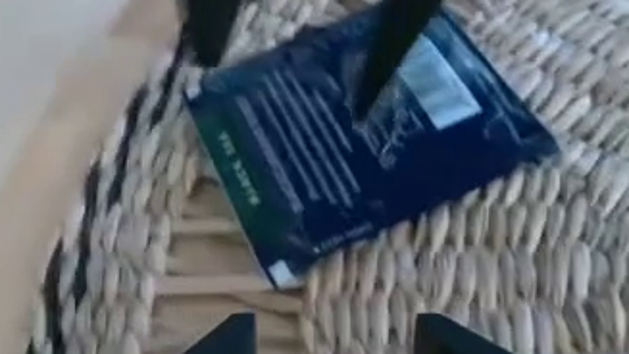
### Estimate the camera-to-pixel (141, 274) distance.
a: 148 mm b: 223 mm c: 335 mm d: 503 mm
a

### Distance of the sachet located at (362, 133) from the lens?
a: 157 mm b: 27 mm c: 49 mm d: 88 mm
a

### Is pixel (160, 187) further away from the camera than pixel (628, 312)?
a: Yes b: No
a

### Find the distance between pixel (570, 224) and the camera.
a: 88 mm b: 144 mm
b

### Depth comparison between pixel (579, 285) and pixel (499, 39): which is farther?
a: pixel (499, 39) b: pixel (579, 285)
a

